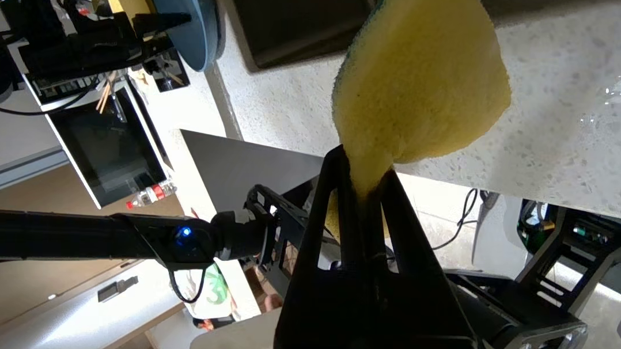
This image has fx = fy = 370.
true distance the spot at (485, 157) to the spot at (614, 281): 98.0 cm
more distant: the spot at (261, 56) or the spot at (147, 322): The spot at (147, 322)
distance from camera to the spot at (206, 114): 70.2 cm
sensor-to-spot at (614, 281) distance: 89.6 cm
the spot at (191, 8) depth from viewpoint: 51.5 cm
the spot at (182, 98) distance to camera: 80.6 cm
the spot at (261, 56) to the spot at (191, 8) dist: 13.3 cm
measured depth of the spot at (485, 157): 22.2 cm
